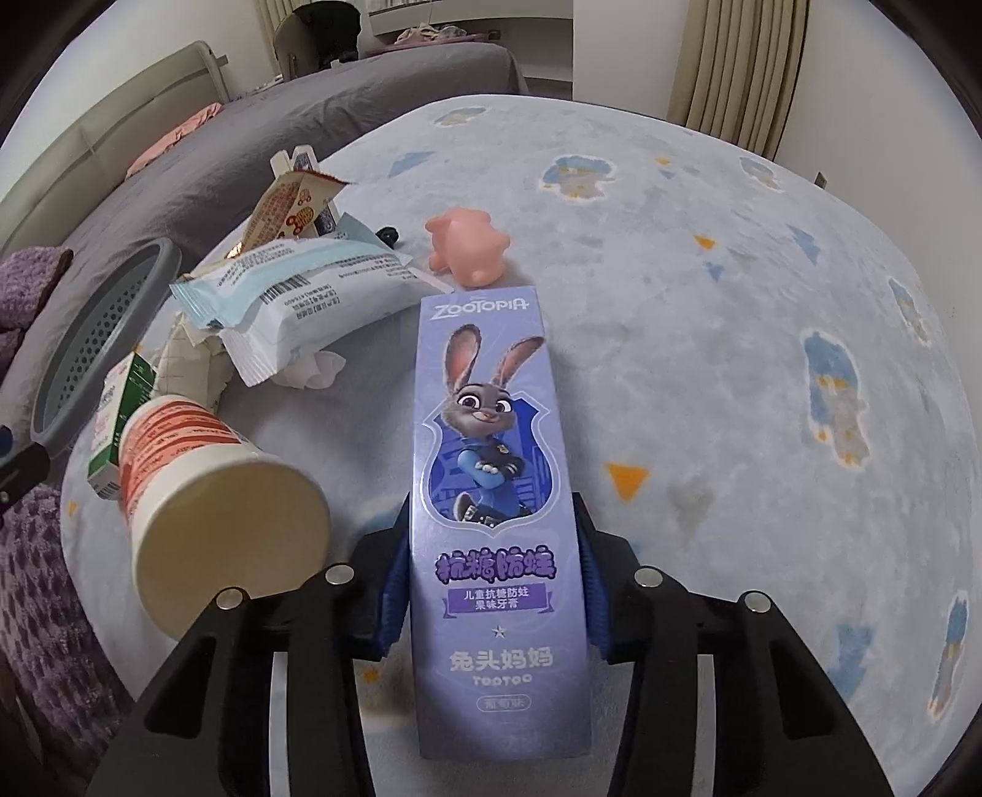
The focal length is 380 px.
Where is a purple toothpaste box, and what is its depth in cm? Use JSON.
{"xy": [499, 626], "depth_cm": 8.2}
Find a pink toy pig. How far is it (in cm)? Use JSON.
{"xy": [468, 247], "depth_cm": 16.1}
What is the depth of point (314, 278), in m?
0.12
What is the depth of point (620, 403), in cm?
14.6
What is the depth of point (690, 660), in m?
0.05
